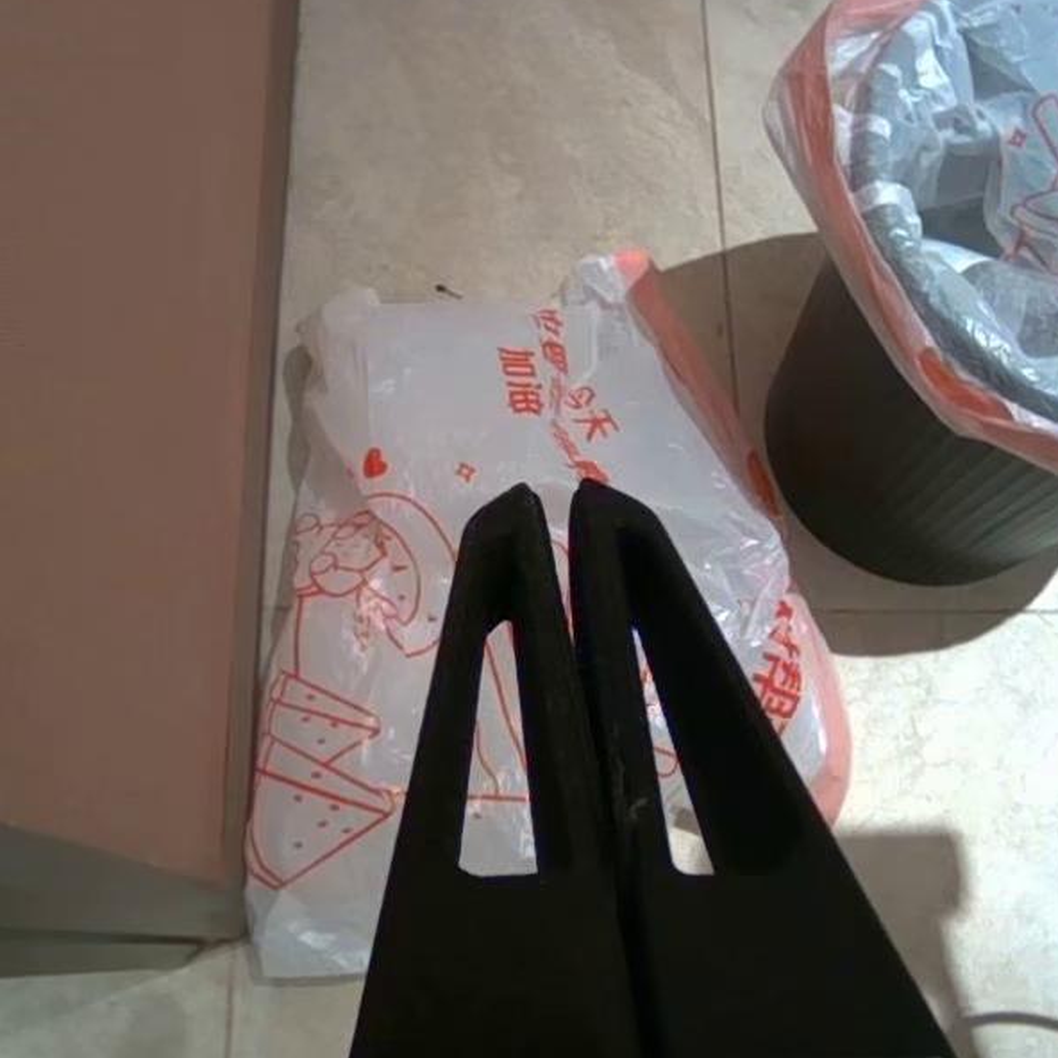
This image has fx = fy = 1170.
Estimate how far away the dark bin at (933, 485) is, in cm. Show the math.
Real size ≈ 17.6 cm
Endpoints: (779, 366), (1028, 558)
Apparent size = √((1028 − 779)² + (558 − 366)²) = 314 px
Distance = focal length × real size ÷ apparent size = 1170 × 17.6 ÷ 314 = 65.6 cm
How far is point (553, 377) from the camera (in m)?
0.67
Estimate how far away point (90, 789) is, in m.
0.41
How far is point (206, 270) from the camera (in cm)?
61.1
